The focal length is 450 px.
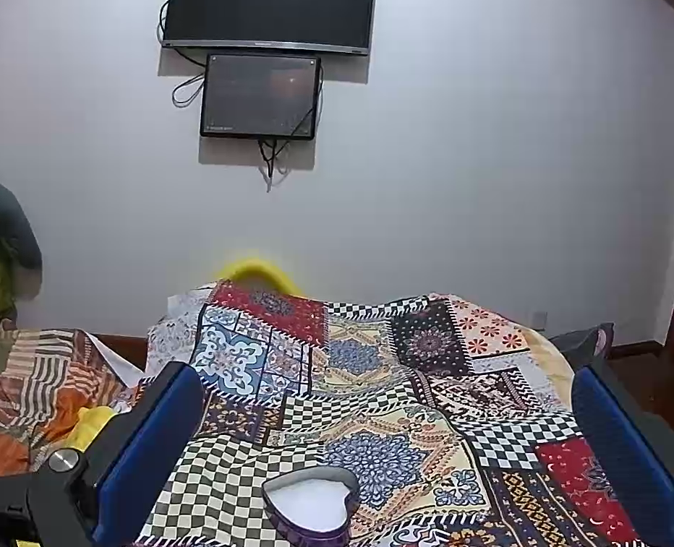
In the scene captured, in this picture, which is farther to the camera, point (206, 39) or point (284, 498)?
point (206, 39)

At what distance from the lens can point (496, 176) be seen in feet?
5.317

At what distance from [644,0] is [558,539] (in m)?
2.323

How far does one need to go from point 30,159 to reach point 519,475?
1815mm

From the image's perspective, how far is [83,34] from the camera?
1.294m

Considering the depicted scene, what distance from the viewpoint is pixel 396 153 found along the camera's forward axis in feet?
5.105

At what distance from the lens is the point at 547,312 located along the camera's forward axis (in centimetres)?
182.6

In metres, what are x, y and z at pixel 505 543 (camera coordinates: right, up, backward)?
(0.139, -0.241, -0.317)

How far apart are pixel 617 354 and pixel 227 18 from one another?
233.6 cm

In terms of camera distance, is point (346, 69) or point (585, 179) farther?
point (585, 179)

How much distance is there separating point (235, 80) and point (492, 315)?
1089mm

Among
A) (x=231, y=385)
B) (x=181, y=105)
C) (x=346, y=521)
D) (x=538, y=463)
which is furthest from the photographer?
(x=181, y=105)

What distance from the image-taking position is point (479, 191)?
1.628 meters

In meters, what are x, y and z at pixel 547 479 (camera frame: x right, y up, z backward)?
(0.227, -0.238, -0.421)

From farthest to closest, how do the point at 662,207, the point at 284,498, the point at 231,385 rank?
1. the point at 662,207
2. the point at 231,385
3. the point at 284,498

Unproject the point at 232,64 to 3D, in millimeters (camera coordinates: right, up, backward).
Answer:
(-365, 687, -1342)

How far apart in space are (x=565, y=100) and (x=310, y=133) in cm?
106.8

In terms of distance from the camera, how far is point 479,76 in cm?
150.7

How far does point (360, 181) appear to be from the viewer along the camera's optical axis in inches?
61.83

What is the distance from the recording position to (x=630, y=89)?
62.08 inches

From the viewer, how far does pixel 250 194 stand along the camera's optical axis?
60.63 inches

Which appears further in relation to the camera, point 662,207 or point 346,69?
point 662,207

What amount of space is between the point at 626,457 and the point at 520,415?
57.5cm
